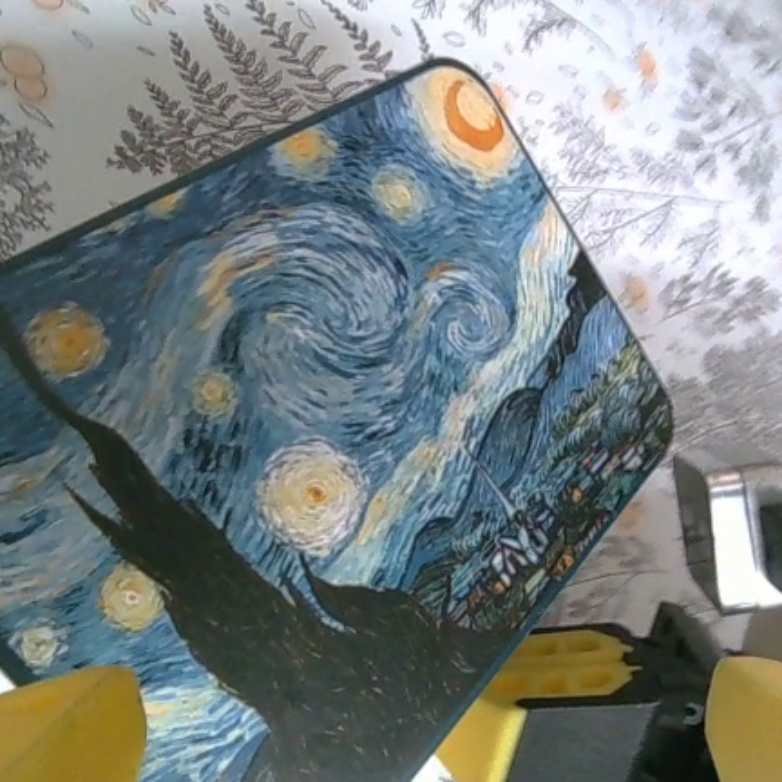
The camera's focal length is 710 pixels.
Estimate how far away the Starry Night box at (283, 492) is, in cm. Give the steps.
Physical size ≈ 13.0 cm
Opposite edges: (117, 211), (434, 747)
Apparent size = √((434 − 117)² + (747 − 211)²) = 623 px
Depth = focal length × physical size / apparent size = 710 × 13.0 / 623 = 14.8 cm
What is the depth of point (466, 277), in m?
0.178
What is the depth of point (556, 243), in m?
0.197
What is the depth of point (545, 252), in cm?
19.4
